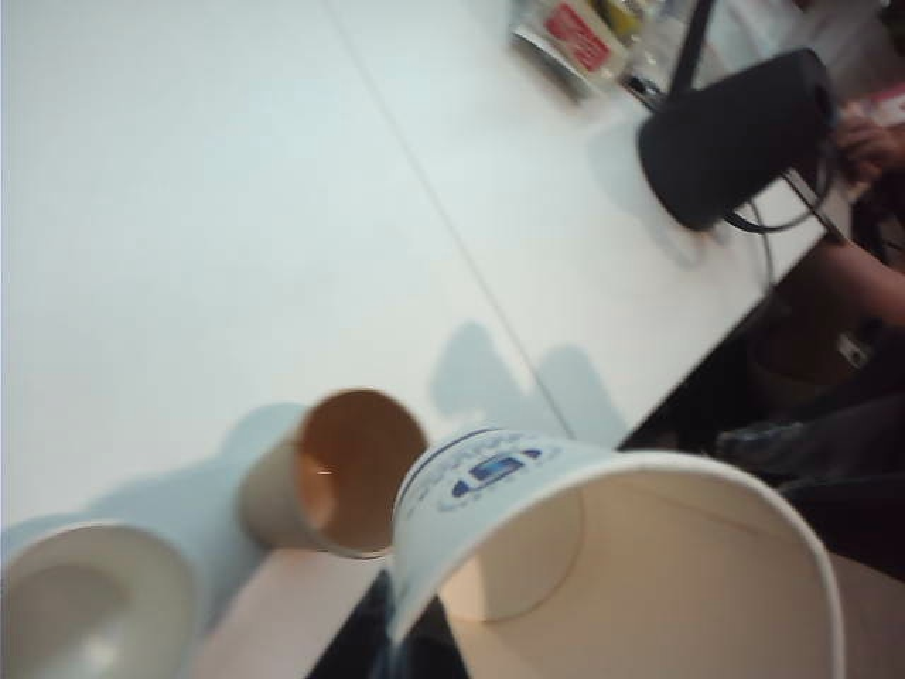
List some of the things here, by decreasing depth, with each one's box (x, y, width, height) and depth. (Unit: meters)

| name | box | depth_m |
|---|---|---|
| black cylindrical speaker | [638, 50, 198, 181] | 0.669 |
| white bowl | [1, 523, 200, 156] | 0.284 |

